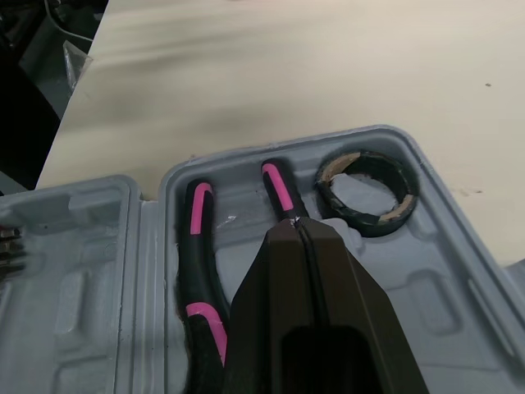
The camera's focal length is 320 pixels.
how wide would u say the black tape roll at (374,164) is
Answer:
4.5 cm
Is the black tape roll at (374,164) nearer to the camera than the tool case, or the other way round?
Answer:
the tool case
